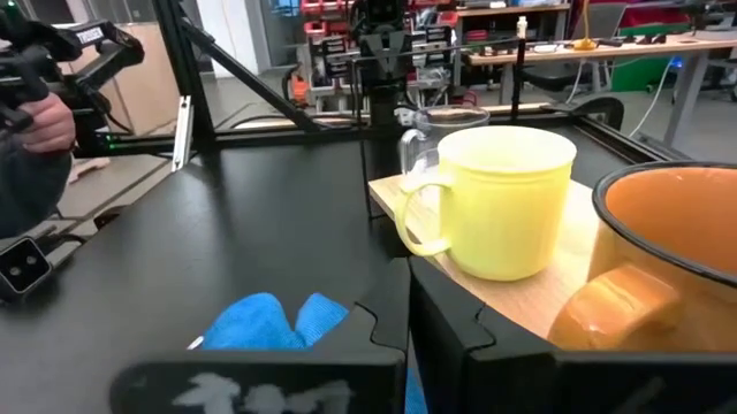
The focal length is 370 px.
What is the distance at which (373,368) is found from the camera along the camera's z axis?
1.37 inches

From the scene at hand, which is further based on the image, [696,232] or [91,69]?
[91,69]

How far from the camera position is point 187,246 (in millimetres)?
419

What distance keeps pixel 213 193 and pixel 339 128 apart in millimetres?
276

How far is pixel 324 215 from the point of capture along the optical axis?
1.507 feet

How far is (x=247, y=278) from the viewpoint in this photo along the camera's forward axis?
360 millimetres

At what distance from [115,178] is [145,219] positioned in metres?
2.950

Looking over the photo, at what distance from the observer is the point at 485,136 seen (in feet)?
0.834

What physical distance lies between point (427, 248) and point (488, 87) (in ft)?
12.182

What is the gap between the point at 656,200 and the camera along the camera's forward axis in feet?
0.604

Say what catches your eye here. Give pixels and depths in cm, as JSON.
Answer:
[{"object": "orange mug", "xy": [661, 235], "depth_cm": 18.7}]

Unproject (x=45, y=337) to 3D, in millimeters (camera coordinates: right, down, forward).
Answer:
(-272, 109, 310)

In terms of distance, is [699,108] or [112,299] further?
[699,108]

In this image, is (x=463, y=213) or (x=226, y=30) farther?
(x=226, y=30)

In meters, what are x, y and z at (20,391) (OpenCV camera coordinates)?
(-0.250, 0.131, 0.265)

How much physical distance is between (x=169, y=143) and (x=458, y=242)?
698 mm

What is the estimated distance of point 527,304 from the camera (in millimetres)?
232

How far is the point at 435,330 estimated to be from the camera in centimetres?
7.5
